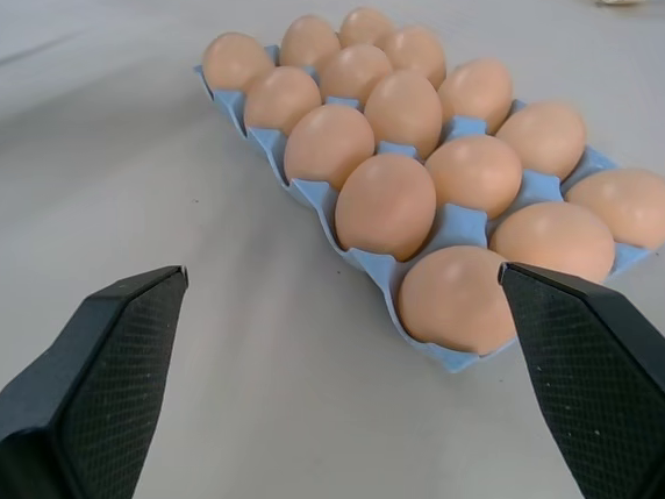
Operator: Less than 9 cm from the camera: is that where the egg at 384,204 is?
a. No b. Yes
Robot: a
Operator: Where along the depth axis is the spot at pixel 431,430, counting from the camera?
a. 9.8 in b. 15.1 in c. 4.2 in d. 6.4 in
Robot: d
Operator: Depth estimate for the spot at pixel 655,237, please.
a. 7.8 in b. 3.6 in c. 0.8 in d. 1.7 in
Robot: a
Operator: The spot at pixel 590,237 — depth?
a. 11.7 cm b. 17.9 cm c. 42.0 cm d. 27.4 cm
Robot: b
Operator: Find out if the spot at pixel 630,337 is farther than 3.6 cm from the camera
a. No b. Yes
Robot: b
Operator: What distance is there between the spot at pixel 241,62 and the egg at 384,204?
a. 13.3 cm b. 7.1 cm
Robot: a
